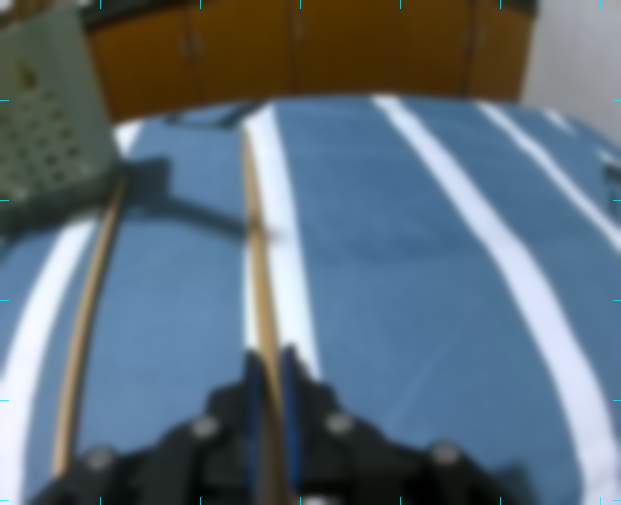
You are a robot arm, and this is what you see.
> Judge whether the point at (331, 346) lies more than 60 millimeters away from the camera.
yes
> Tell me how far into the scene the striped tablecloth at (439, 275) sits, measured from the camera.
164 millimeters
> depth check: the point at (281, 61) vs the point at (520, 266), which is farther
the point at (281, 61)
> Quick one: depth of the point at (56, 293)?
154 millimeters
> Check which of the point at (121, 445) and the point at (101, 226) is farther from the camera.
the point at (101, 226)
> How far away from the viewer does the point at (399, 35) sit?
1176 millimeters
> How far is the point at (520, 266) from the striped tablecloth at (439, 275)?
55 millimeters
